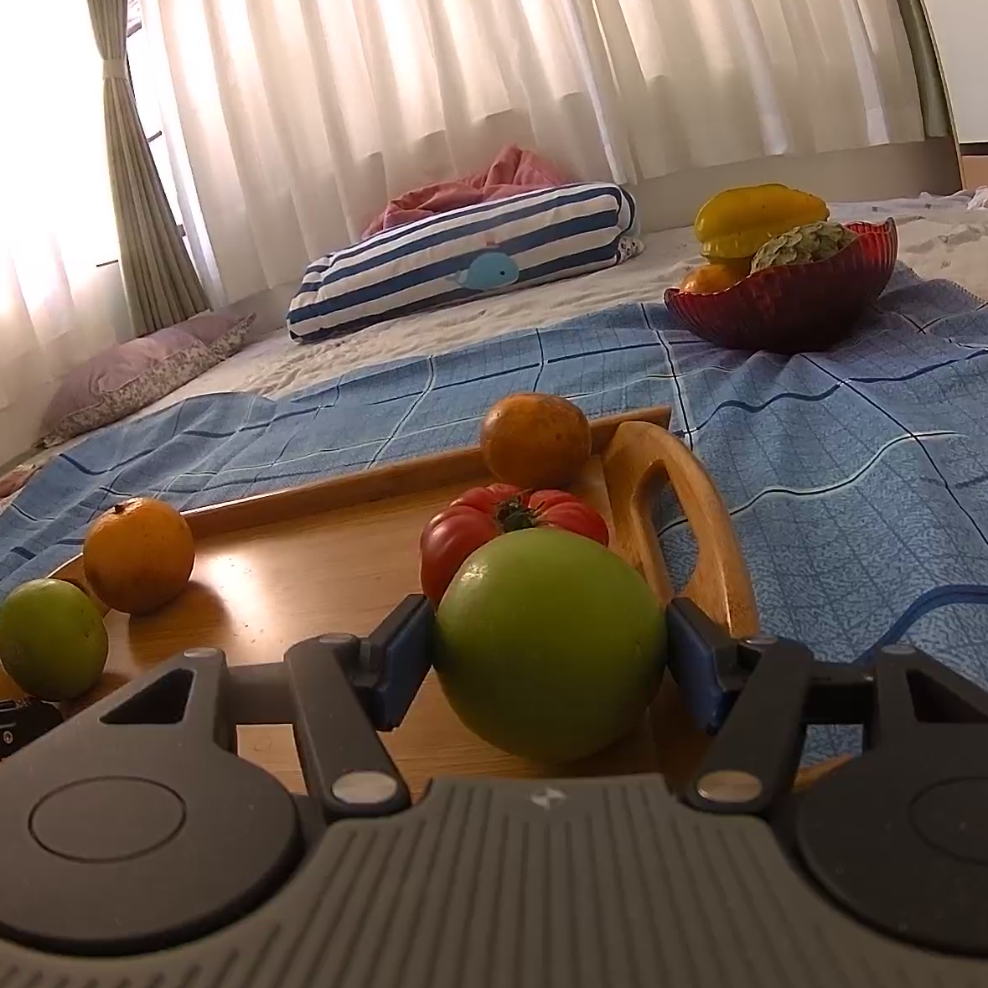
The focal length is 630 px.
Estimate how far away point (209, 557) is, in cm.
33.3
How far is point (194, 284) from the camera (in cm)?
164.1
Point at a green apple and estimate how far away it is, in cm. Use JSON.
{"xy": [549, 644], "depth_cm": 11.9}
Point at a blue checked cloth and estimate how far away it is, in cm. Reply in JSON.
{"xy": [934, 469], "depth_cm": 22.7}
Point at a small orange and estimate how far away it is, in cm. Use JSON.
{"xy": [536, 439], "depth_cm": 29.3}
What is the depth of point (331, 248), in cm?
163.0
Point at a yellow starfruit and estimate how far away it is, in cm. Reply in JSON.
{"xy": [759, 214], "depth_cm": 49.3}
